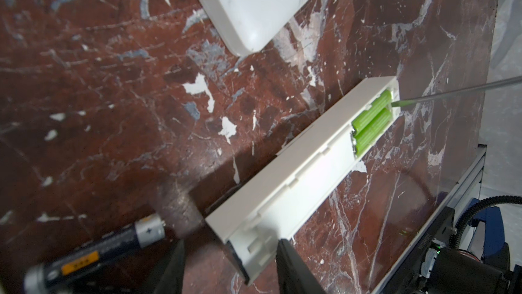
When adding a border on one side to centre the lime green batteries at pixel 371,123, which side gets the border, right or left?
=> right
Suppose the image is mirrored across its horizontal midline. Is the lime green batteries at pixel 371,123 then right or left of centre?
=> right
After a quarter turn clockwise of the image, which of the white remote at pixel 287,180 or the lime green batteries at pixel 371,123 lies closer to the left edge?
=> the white remote
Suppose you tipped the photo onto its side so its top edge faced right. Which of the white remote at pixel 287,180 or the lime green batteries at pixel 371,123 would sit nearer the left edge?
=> the white remote
